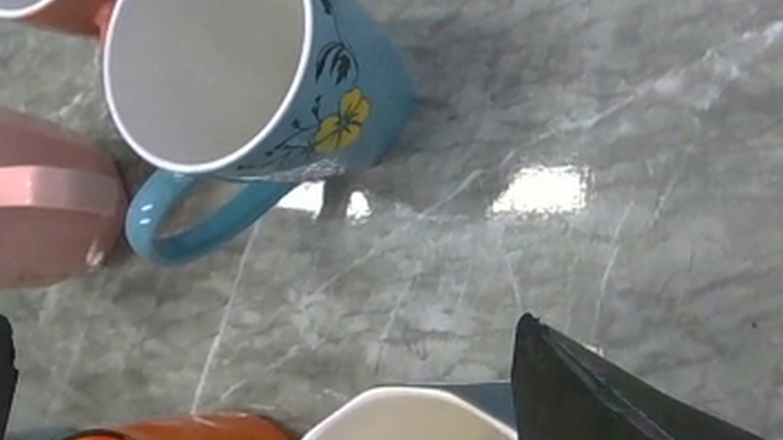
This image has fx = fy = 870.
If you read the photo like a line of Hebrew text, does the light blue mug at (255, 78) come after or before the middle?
after
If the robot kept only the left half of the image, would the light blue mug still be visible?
yes
